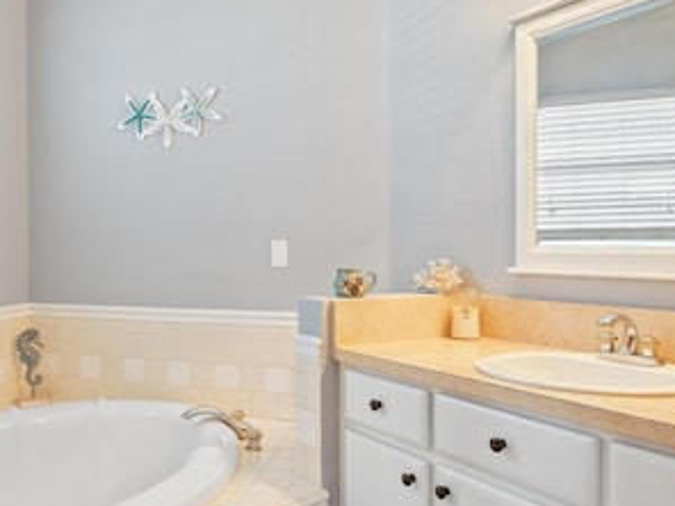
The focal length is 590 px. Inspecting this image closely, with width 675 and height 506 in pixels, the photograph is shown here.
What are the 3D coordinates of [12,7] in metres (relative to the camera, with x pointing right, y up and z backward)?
(-1.52, 1.15, -2.51)

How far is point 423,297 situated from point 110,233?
145cm

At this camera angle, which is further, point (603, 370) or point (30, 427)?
point (30, 427)

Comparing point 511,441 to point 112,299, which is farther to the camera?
point 112,299

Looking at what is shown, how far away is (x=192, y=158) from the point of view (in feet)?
8.39

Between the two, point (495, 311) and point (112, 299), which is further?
point (112, 299)

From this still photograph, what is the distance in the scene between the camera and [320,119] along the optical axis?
2.52 meters

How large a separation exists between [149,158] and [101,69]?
19.0 inches

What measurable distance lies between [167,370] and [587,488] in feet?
5.87

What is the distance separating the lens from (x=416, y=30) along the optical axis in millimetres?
2362

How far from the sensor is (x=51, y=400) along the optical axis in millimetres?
2584

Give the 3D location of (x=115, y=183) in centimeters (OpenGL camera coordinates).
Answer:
(-104, 32, -260)

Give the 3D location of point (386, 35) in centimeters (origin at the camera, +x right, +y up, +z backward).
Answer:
(17, 89, -247)

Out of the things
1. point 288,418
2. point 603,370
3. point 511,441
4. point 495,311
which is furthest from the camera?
point 288,418

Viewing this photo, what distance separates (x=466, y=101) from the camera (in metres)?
2.20

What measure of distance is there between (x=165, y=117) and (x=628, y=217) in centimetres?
181

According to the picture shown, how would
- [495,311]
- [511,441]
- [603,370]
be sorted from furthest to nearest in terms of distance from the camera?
[495,311] > [603,370] > [511,441]

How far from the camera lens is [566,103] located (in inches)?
76.9

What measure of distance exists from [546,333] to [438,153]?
29.4 inches

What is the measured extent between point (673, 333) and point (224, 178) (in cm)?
168

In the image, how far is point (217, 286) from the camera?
8.41 ft

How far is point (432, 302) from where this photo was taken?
2100 millimetres

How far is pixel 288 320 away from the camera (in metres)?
2.51
